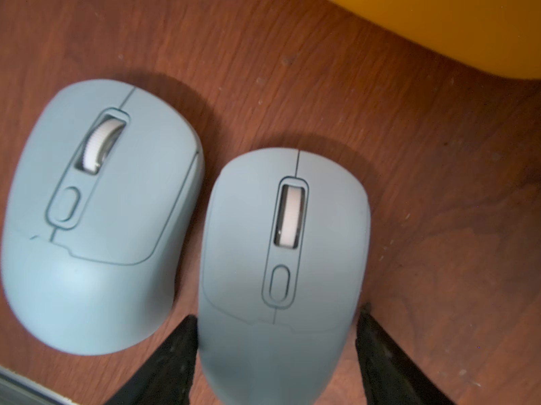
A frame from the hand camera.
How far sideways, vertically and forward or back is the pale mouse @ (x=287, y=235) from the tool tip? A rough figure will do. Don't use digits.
Zero inches to the right, then two inches up, then zero inches back.
